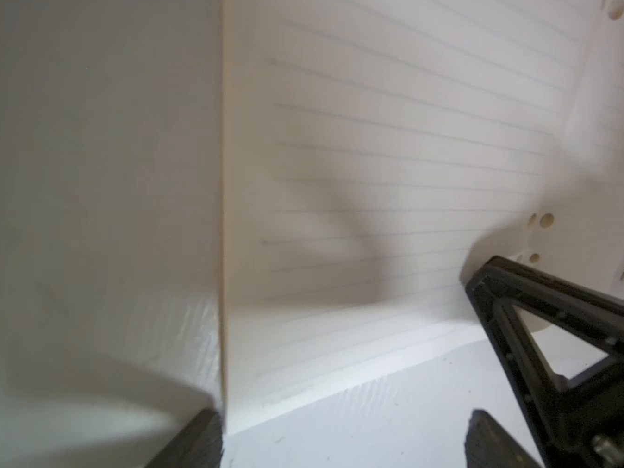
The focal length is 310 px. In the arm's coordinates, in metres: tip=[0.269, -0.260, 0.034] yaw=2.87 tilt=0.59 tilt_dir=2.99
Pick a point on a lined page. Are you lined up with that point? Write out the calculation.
Lined page: at (402, 84)
Going straight down, the gripper lands at: (311, 378)
Offset right in the picture ≈ 0.031 m
Offset up in the picture ≈ 0.090 m
Picture right, in the arm's axes = (cos(yaw), sin(yaw)) = (cos(2.87), sin(2.87)) = (-0.963, 0.268)
Picture up, in the arm's axes = (-sin(yaw), cos(yaw)) = (-0.268, -0.963)
Move = offset right × picture right + offset up × picture up = 0.031 × (-0.963, 0.268) + 0.090 × (-0.268, -0.963) = (-0.054, -0.078) m
Goal = tip + move = (0.269, -0.260) + (-0.054, -0.078) = (0.215, -0.338) m
Distance to move = √((-0.054)² + (-0.078)²) = 0.095 m
Lined up (within 0.02 m)? 0.095 ≥ 0.02, so no
